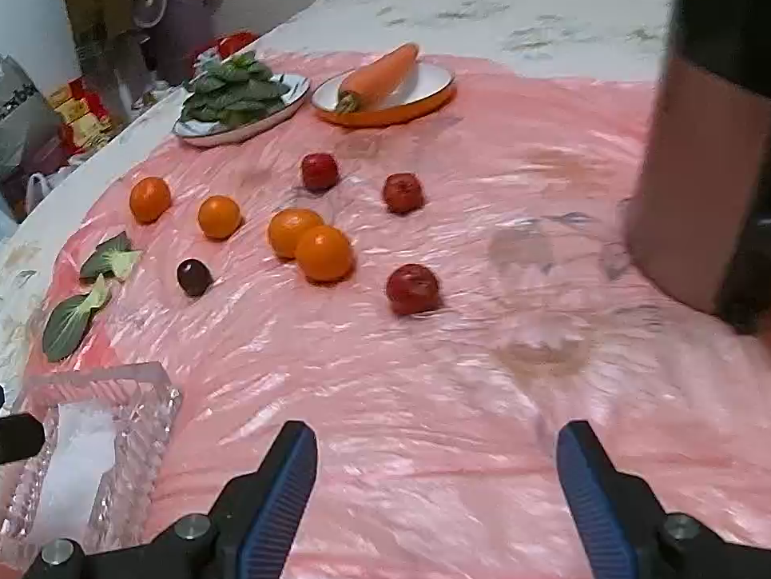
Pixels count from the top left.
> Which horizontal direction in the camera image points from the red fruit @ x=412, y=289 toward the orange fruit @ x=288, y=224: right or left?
Left.
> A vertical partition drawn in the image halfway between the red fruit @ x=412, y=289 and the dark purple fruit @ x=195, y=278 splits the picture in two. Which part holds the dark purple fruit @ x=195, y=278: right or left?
Left.
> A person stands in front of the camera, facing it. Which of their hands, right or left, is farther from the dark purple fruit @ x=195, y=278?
Left.
